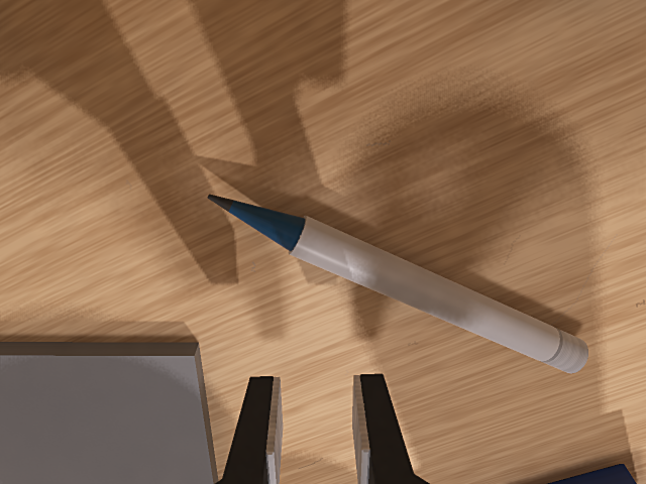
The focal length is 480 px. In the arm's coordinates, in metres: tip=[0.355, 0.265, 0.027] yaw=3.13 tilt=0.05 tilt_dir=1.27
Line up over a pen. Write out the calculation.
Pen: pixel (412, 284)
Going straight down, the gripper lands at: (317, 344)
Gap right in the image: about 0.023 m
Gap up in the image: about 0.026 m
Image right, in the arm's axes = (cos(yaw), sin(yaw)) = (cos(3.13), sin(3.13)) = (-1.000, 0.012)
Image up, in the arm's axes = (-sin(yaw), cos(yaw)) = (-0.012, -1.000)
Move = gap right * image right + gap up * image up = 0.023 * (-1.000, 0.012) + 0.026 * (-0.012, -1.000) = (-0.023, -0.026) m
Goal = tip + move = (0.355, 0.265) + (-0.023, -0.026) = (0.332, 0.239) m
Distance to move = sqrt((-0.023)^2 + (-0.026)^2) = 0.035 m
Lined up before moving (within 0.02 m)? 0.035 >= 0.02, so no
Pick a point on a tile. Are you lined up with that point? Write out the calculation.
Tile: pixel (104, 413)
Going straight down, the gripper lands at: (317, 344)
Gap right in the image: about -0.063 m
Gap up in the image: about -0.021 m
Image right, in the arm's axes = (cos(yaw), sin(yaw)) = (cos(3.13), sin(3.13)) = (-1.000, 0.012)
Image up, in the arm's axes = (-sin(yaw), cos(yaw)) = (-0.012, -1.000)
Move = gap right * image right + gap up * image up = -0.063 * (-1.000, 0.012) + (-0.021) * (-0.012, -1.000) = (0.063, 0.020) m
Goal = tip + move = (0.355, 0.265) + (0.063, 0.020) = (0.418, 0.285) m
Distance to move = sqrt(0.063^2 + 0.020^2) = 0.066 m
Lined up (within 0.02 m)? 0.066 >= 0.02, so no
